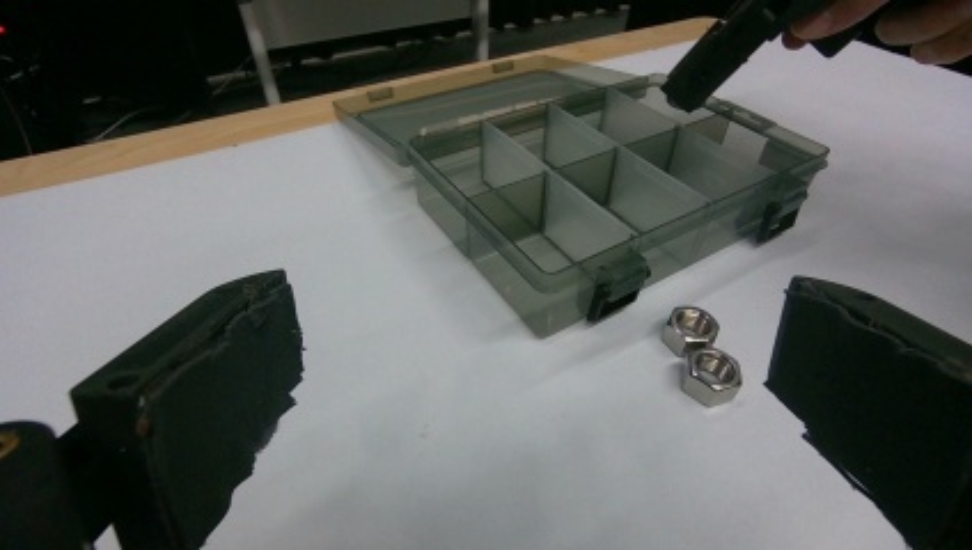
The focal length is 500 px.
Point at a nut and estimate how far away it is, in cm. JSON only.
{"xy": [714, 374], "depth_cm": 20.0}
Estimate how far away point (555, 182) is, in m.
0.250
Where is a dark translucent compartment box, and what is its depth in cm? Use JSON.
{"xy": [665, 184], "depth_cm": 25.2}
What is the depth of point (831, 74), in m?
0.448
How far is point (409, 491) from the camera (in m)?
0.176
